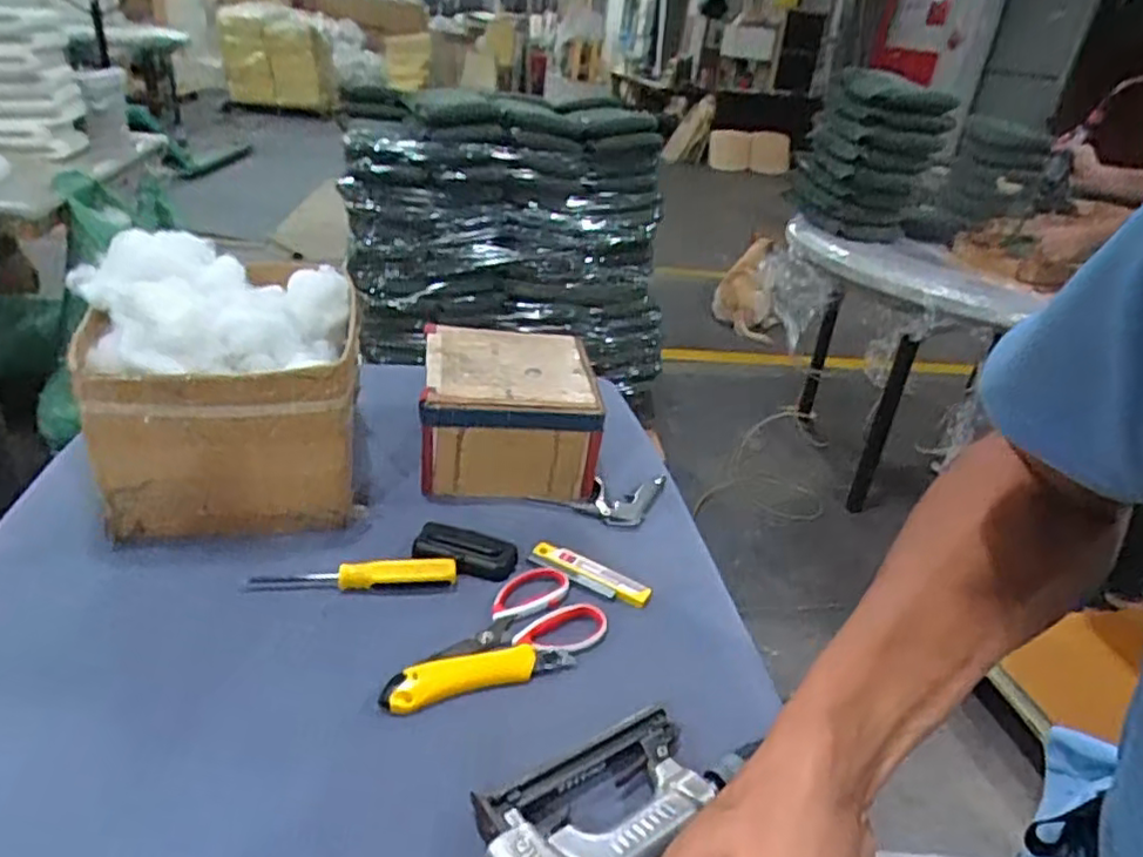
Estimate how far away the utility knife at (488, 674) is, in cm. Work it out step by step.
Opposite edges: (378, 703), (569, 651)
Physical size parallel to the image plane ≈ 17.5 cm
Size in the image = √((569 − 378)² + (703 − 651)²) = 198 px
Focal length ≈ 750 px
Depth = focal length × physical size / size in the image = 750 × 17.5 / 198 = 66.3 cm
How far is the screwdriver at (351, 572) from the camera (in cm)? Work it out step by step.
Opposite edges: (247, 583), (457, 569)
Physical size parallel to the image plane ≈ 20.9 cm
Size in the image = √((457 − 247)² + (583 − 569)²) = 210 px
Depth = focal length × physical size / size in the image = 750 × 20.9 / 210 = 74.6 cm
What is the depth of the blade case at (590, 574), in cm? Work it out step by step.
Opposite edges: (533, 546), (648, 602)
Physical size parallel to the image plane ≈ 13.6 cm
Size in the image = √((648 − 533)² + (602 − 546)²) = 128 px
Depth = focal length × physical size / size in the image = 750 × 13.6 / 128 = 79.7 cm
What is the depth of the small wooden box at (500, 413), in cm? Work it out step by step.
Opposite edges: (419, 413), (605, 413)
Physical size parallel to the image plane ≈ 24.1 cm
Size in the image = 605 − 419 = 186 px
Depth = focal length × physical size / size in the image = 750 × 24.1 / 186 = 97.2 cm
